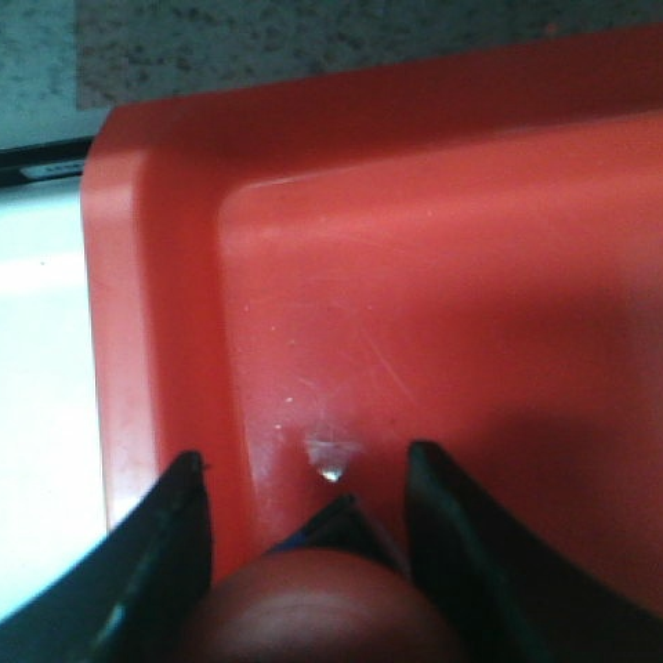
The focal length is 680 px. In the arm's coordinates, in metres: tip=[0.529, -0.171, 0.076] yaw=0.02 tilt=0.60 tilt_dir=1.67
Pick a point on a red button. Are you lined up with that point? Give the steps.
Red button: at (319, 608)
Where the gripper would land, going straight down: (326, 497)
Error right in the picture ≈ 0.001 m
Error up in the picture ≈ -0.012 m
Picture right, in the arm's axes = (cos(yaw), sin(yaw)) = (cos(0.02), sin(0.02)) = (1.000, 0.020)
Picture up, in the arm's axes = (-sin(yaw), cos(yaw)) = (-0.020, 1.000)
Move = error right × picture right + error up × picture up = 0.001 × (1.000, 0.020) + (-0.012) × (-0.020, 1.000) = (0.001, -0.012) m
New position = tip + move = (0.529, -0.171) + (0.001, -0.012) = (0.530, -0.183) m
Distance to move = √(0.001² + (-0.012)²) = 0.012 m
Lined up (within 0.02 m)? 0.012 < 0.02, so yes
